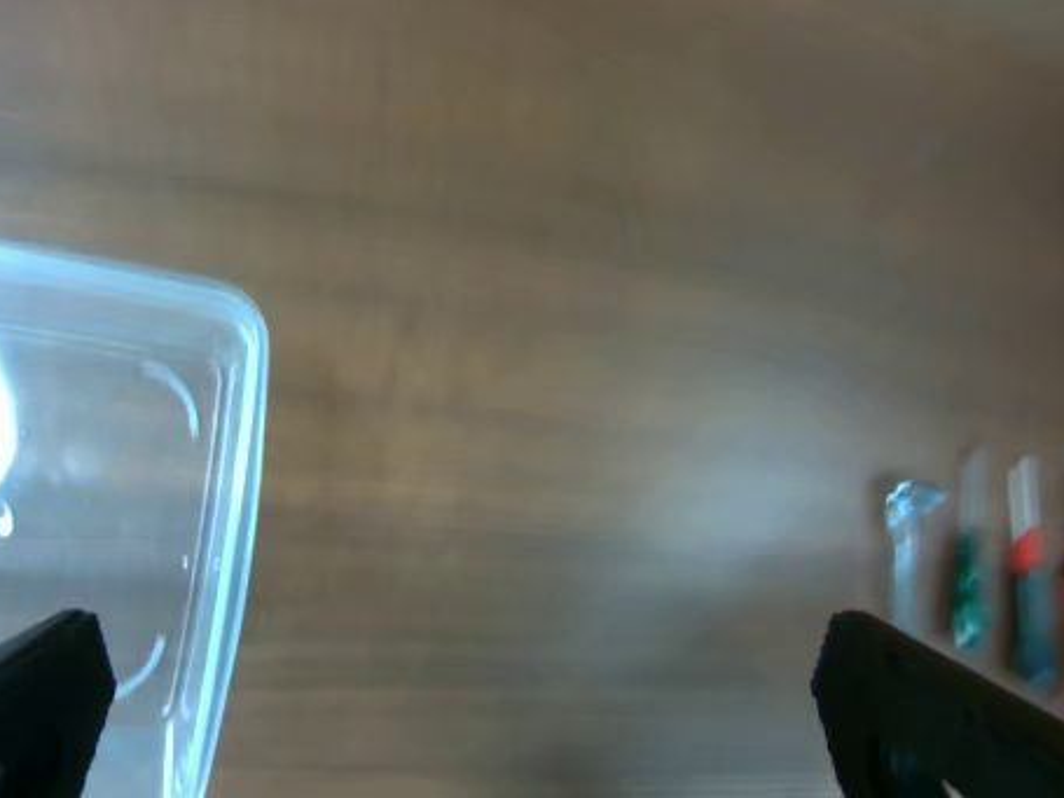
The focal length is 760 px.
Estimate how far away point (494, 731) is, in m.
0.375
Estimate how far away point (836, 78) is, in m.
0.500
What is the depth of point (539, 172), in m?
0.421
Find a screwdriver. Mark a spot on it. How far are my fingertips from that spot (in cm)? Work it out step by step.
Where the fingertips would meet: at (462, 648), depth ≈ 9.5 cm
Screwdriver: at (1025, 551), depth ≈ 50.1 cm
Ahead = object depth − fingertip depth = 50.1 − 9.5 = 40.6 cm
Right of the fingertips ≈ 37.2 cm
Down from the fingertips ≈ 8.1 cm
Distance = √(ahead² + right² + down²) = √(40.6² + 37.2² + 8.1²) = 55.7 cm
